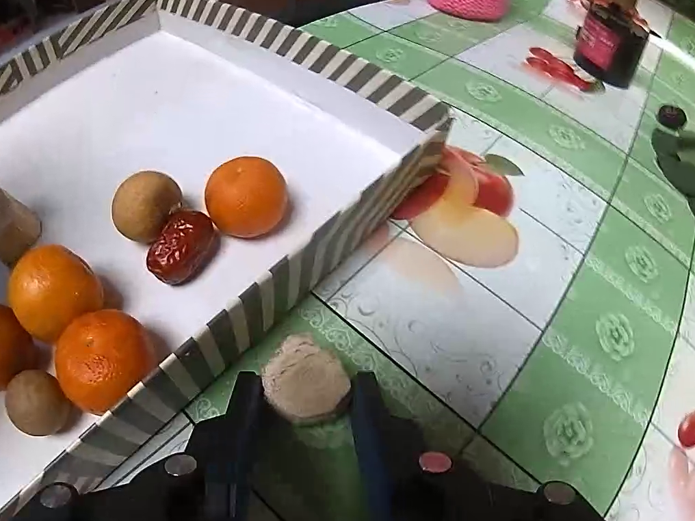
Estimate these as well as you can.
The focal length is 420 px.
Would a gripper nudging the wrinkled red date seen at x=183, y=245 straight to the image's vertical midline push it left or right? right
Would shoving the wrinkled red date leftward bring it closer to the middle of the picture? no
